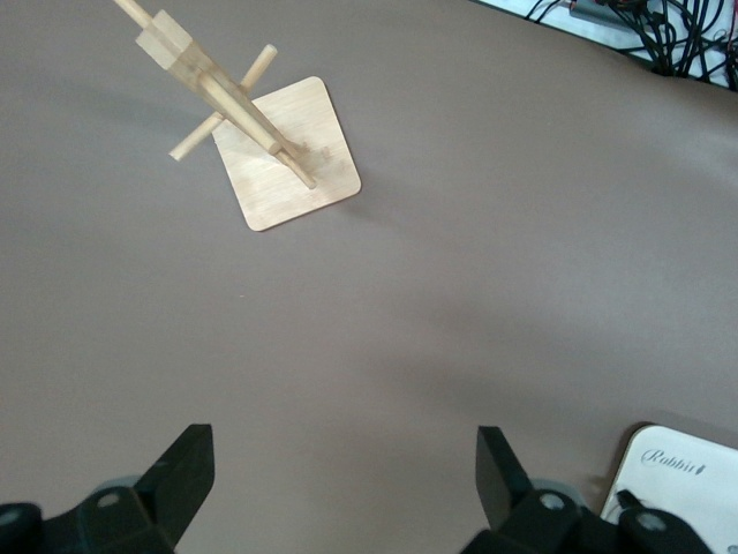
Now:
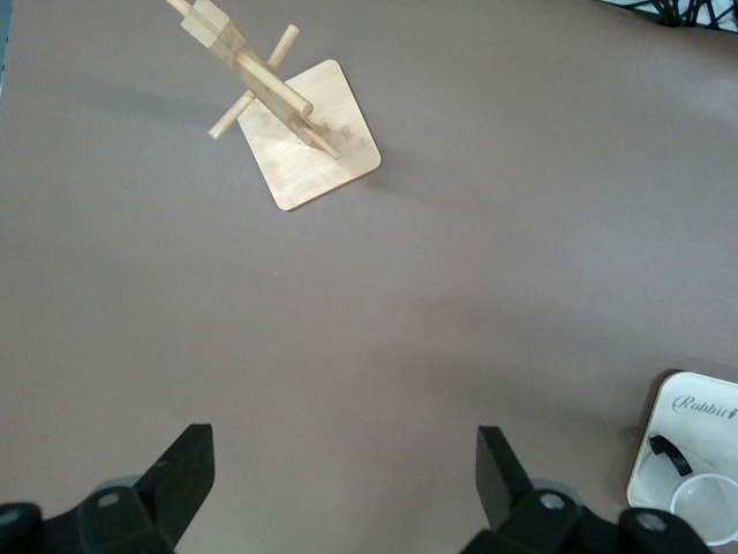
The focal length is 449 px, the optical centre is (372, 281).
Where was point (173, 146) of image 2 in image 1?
[140, 152]
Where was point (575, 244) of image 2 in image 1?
[555, 287]
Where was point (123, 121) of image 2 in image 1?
[87, 121]
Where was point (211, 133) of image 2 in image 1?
[173, 154]
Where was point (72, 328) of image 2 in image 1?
[13, 339]
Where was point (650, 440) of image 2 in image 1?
[617, 493]
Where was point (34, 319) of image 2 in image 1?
out of view
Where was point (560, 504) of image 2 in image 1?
on the gripper
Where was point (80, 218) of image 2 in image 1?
[31, 221]
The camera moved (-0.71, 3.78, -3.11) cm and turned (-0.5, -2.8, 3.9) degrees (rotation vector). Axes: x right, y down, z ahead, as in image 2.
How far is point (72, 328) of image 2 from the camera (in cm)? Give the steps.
In image 1: (13, 339)
Lens distortion: small
Without the rotation = (13, 339) rotated by (0.5, 2.8, -3.9) degrees = (52, 356)
Parallax in y = 356 - 328 = 28 px
Pixels from centre = 356 - 281 = 75 px
Depth = (focal length × move down - pixels from centre × move ahead) / parallax = (449 × 3.78 - 75 × (-3.11)) / 28 = (1697.22 - (-233.25)) / 28 = 1930.47 / 28 = 68.9 cm
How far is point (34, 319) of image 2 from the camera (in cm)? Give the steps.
In image 1: out of view, so can't triangulate
Depth by eye ≈ 68.1 cm
